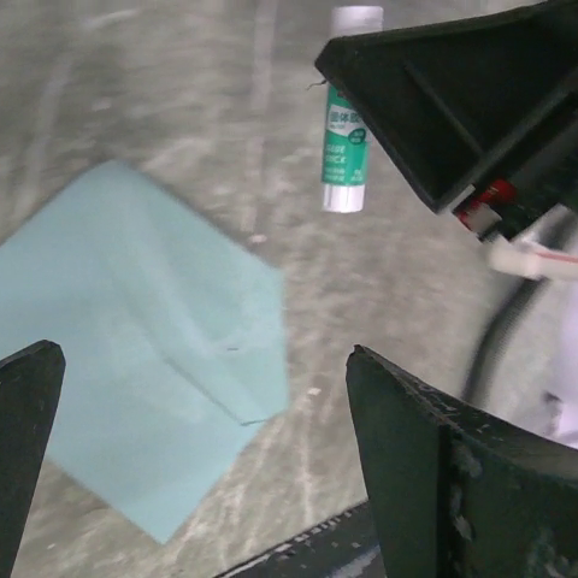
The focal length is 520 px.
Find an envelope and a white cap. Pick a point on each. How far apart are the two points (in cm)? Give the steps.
Envelope: at (117, 279), depth: about 27.8 cm
White cap: at (343, 198), depth: about 22.5 cm
Offset across the image: about 11.4 cm
Depth offset = 27.8 - 22.5 = 5.3 cm
Straight-line distance = sqrt(offset across the image^2 + depth offset^2) = sqrt(11.4^2 + 5.3^2) = 12.6 cm
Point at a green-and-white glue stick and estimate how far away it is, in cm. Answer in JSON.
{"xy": [343, 117], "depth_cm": 21.0}
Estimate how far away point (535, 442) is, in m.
0.08
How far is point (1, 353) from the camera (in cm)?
24.9
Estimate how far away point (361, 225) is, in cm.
39.7
